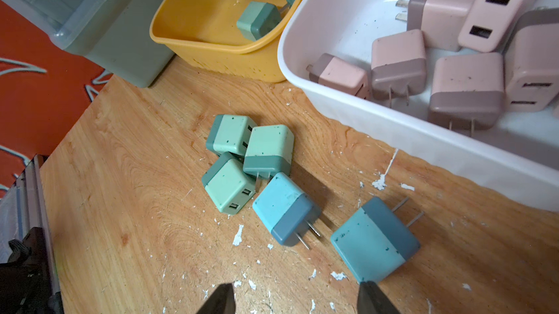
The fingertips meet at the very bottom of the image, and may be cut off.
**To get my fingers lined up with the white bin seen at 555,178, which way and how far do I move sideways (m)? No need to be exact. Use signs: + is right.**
+0.11

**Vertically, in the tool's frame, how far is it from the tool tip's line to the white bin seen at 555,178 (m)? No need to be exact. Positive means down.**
-0.04

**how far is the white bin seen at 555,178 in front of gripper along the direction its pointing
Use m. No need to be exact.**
0.02

